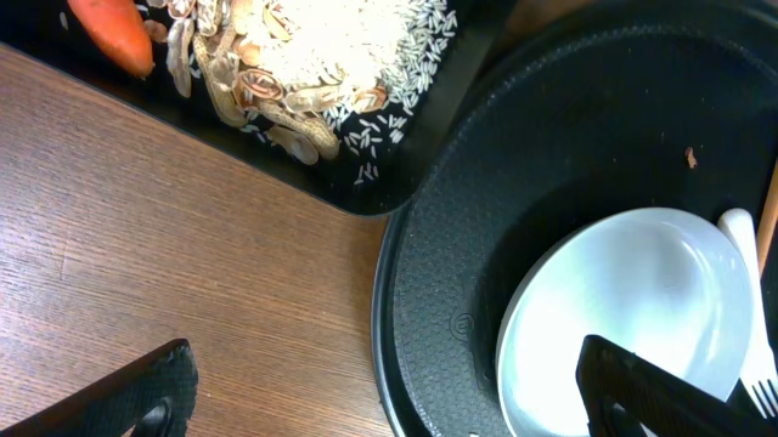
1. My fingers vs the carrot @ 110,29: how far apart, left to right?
0.116 m to the left.
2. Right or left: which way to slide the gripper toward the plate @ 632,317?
Right.
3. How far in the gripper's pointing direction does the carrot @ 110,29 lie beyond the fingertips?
0.110 m.
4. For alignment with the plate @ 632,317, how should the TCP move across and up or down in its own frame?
0.167 m to the right, 0.106 m down.
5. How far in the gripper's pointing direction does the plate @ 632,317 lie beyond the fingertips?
0.142 m.
